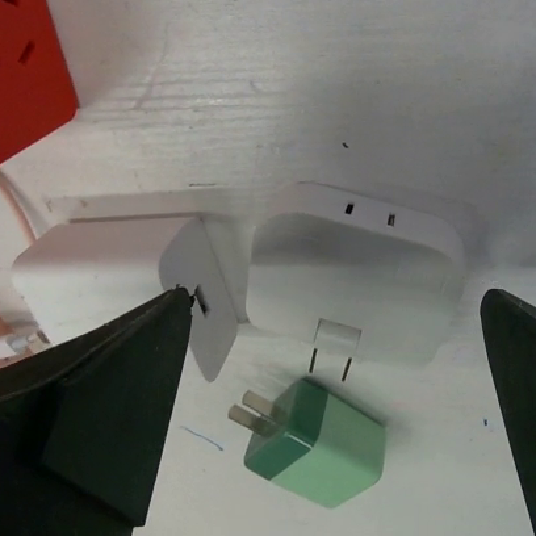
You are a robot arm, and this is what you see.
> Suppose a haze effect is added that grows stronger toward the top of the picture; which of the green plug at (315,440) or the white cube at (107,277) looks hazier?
The white cube.
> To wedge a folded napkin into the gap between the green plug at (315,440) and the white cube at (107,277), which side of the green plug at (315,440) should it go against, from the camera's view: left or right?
Left.
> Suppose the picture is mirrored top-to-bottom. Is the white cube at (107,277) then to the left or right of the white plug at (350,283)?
Left.
